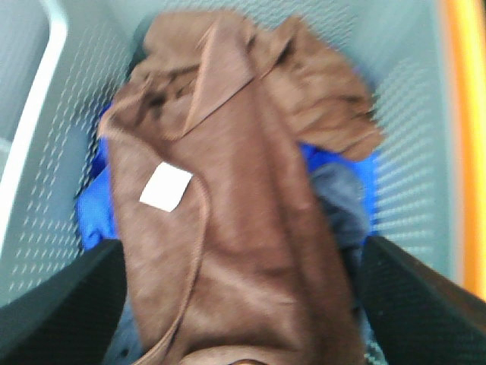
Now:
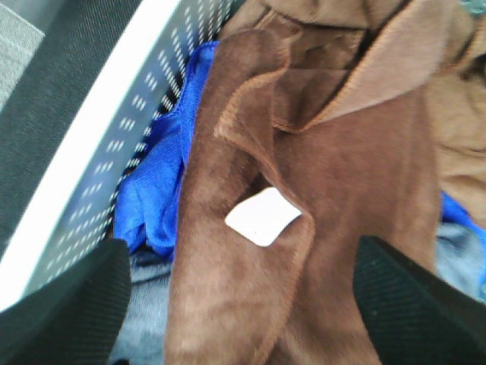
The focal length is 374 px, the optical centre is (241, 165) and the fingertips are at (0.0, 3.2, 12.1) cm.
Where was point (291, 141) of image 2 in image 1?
[179, 143]
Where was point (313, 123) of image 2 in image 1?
[188, 127]
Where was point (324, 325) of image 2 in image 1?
[234, 249]
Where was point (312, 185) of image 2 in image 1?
[199, 162]
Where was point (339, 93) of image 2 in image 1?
[193, 103]
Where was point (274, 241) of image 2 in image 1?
[179, 204]
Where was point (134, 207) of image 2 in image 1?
[88, 217]
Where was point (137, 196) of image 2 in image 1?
[88, 209]
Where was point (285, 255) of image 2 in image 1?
[194, 213]
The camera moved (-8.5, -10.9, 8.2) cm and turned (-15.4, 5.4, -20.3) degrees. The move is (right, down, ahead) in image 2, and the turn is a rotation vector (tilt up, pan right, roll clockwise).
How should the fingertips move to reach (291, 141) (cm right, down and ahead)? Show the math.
Match in image 1: (179, 143)
Lens distortion: small
Corrected for the turn = (179, 143) rotated by (15.4, -5.4, 20.3) degrees = (169, 9)
Shift in y = 9 - 141 = -132 px
Pixels from centre = 9 - 165 = -156 px
Depth = (focal length * move down - pixels from centre * move ahead) / shift = (374 * (-10.9) - (-156) * 8.2) / (-132) = (-4076.6 - (-1279.2)) / (-132) = -2797.4 / (-132) = 21.2 cm
Right of the camera = (x - centre x) * depth / focal length = (291 - 241) * 21.2 / 374 = 2.8 cm
Down from the camera = (y - centre y) * depth / focal length = (141 - 165) * 21.2 / 374 = -1.4 cm
From the fingertips = (right, down, depth) - fingertips = (2.8, -1.4, 21.2) - (0.0, 3.2, 12.1) = (2.8, -4.6, 9.1) cm
Between the fingers? no
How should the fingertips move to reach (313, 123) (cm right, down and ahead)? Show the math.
Match in image 1: (188, 127)
Lens distortion: small
Corrected for the turn = (188, 127) rotated by (15.4, -5.4, 20.3) degrees = (184, -4)
Shift in x = 184 - 313 = -129 px
Pixels from centre = 184 - 241 = -57 px
Depth = (focal length * move right - pixels from centre * move ahead) / shift = (374 * (-8.5) - (-57) * 8.2) / (-129) = (-3179 - (-467.4)) / (-129) = -2711.6 / (-129) = 21.0 cm
Right of the camera = (x - centre x) * depth / focal length = (313 - 241) * 21.0 / 374 = 4.0 cm
Down from the camera = (y - centre y) * depth / focal length = (123 - 165) * 21.0 / 374 = -2.4 cm
From the fingertips = (right, down, depth) - fingertips = (4.0, -2.4, 21.0) - (0.0, 3.2, 12.1) = (4.0, -5.6, 8.9) cm
Between the fingers? no
